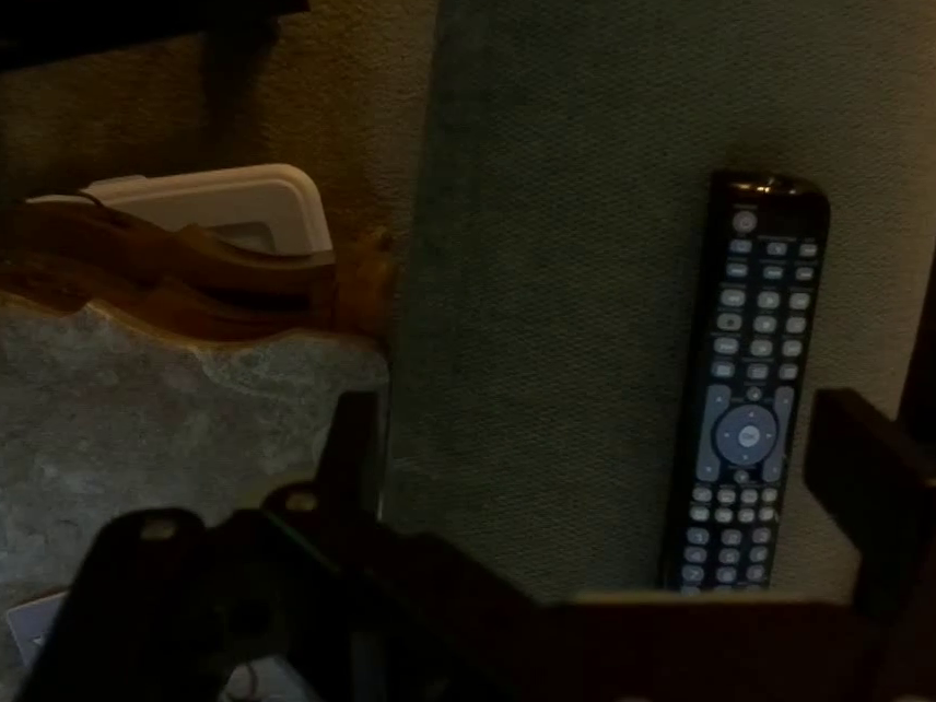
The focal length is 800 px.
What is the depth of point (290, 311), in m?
0.599
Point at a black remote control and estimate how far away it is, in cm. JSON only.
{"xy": [765, 213], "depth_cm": 30.6}
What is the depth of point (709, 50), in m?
0.324
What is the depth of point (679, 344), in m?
0.341
